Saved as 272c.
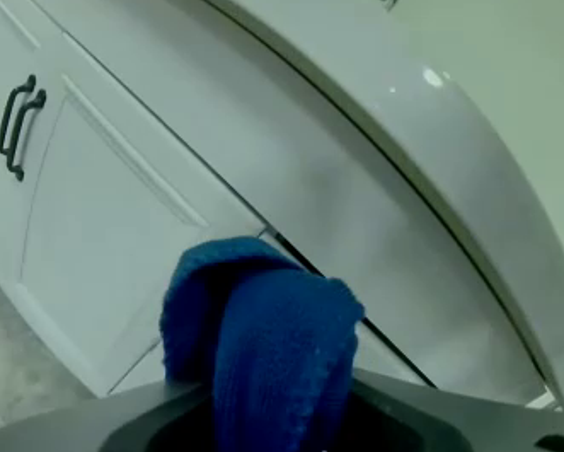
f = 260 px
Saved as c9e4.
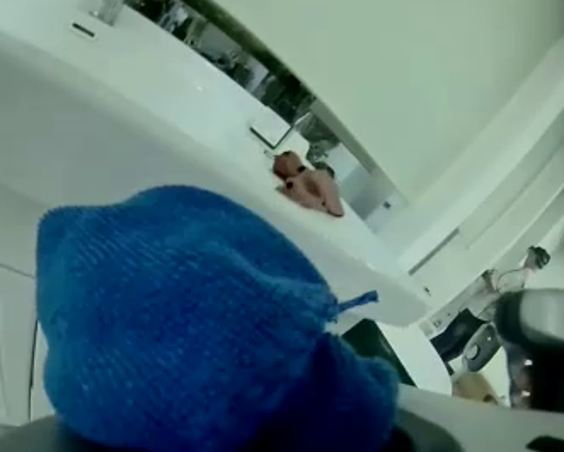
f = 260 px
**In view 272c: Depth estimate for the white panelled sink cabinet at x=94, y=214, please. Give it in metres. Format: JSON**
{"answer_m": 0.227}

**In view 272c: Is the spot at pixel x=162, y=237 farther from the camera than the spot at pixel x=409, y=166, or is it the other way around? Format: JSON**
{"answer": "spot at pixel x=162, y=237"}

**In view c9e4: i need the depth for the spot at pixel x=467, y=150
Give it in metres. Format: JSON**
{"answer_m": 1.124}

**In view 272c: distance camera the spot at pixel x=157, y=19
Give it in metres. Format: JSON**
{"answer_m": 0.165}

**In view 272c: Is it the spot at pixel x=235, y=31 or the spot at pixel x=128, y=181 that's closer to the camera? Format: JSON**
{"answer": "spot at pixel x=235, y=31"}

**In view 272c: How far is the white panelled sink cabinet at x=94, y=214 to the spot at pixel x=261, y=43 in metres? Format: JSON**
{"answer_m": 0.219}

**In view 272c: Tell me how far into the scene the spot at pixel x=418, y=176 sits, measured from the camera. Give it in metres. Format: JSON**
{"answer_m": 0.139}

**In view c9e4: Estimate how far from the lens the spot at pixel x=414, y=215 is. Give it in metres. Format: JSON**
{"answer_m": 1.220}

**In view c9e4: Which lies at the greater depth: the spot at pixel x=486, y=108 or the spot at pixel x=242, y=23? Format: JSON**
{"answer": "spot at pixel x=486, y=108"}

